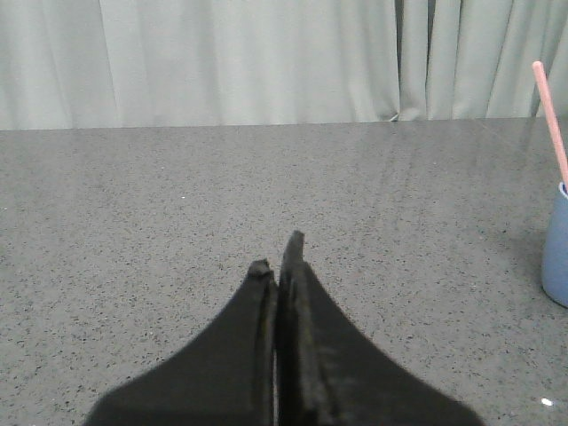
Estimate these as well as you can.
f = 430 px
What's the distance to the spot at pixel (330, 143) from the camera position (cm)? approx. 74.8 cm
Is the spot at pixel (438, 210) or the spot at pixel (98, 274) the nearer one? the spot at pixel (98, 274)
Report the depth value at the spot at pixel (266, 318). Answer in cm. approx. 9.1 cm
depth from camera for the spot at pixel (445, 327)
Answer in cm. approx. 37.7 cm
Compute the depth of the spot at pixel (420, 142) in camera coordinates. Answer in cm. approx. 75.4 cm
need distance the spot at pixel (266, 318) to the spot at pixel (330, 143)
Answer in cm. approx. 67.2 cm
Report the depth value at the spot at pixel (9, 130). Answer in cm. approx. 79.3 cm
